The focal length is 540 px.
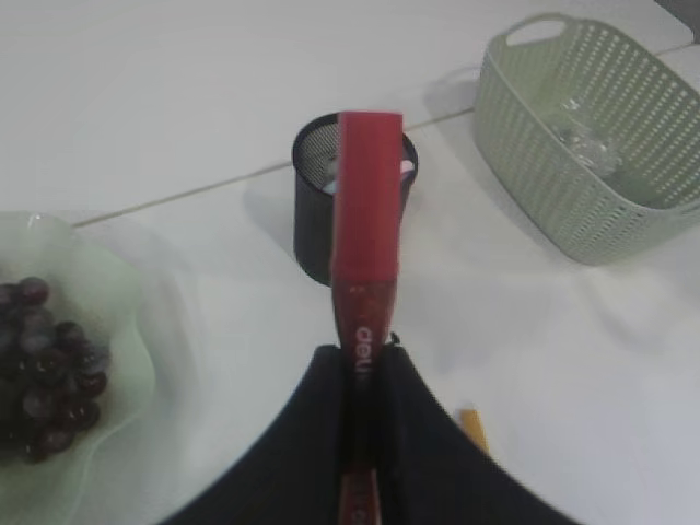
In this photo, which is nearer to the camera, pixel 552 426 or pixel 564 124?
pixel 552 426

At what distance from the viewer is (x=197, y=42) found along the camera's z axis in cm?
55.8

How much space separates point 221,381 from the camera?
1.169 ft

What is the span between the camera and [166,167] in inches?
18.01

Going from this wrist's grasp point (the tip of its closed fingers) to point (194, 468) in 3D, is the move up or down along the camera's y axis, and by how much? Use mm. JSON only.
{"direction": "down", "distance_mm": 102}

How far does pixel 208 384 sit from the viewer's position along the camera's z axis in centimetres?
35.4

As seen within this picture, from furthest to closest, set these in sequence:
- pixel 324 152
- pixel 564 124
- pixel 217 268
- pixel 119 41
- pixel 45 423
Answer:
pixel 119 41
pixel 564 124
pixel 217 268
pixel 324 152
pixel 45 423

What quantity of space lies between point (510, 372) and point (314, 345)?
14.0cm

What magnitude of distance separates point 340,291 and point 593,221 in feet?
1.129

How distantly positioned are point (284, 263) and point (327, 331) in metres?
0.066

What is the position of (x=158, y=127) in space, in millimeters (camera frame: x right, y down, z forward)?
(-172, -104, 483)

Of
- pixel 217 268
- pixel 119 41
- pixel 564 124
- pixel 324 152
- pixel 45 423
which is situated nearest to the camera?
pixel 45 423

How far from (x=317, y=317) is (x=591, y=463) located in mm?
203

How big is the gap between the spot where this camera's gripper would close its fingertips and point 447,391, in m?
0.265

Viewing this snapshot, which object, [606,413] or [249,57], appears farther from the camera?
[249,57]

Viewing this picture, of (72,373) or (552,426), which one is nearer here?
(72,373)

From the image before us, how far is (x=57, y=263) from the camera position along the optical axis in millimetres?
348

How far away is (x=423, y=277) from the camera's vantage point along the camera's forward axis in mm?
421

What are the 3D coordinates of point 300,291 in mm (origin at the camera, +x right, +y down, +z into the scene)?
(-38, 36, 402)

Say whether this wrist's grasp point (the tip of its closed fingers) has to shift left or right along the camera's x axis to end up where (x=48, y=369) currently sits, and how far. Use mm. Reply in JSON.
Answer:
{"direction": "left", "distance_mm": 169}

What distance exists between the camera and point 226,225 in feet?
1.409

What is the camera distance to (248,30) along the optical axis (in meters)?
0.578

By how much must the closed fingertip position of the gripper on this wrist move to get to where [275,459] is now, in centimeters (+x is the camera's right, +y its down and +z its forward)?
(-1.3, -0.1, -4.4)

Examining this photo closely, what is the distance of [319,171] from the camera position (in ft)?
1.120

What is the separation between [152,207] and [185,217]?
0.028 m

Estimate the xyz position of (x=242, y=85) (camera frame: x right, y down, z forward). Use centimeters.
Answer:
(-10.6, -15.4, 52.7)

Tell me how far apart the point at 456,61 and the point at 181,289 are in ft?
1.262
